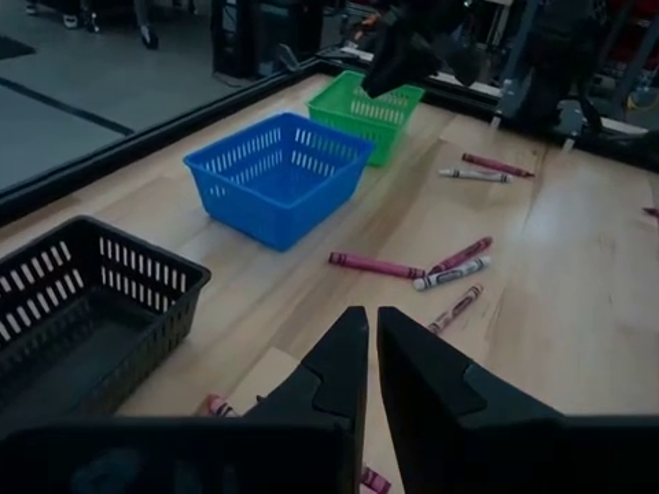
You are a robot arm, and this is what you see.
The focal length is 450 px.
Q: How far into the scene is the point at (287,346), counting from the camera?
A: 12.1 in
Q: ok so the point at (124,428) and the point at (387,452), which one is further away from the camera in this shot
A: the point at (387,452)
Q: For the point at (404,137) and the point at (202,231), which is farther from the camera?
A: the point at (404,137)
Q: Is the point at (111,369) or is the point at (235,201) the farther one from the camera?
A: the point at (235,201)
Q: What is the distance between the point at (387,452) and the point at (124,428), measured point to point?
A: 9.8 in
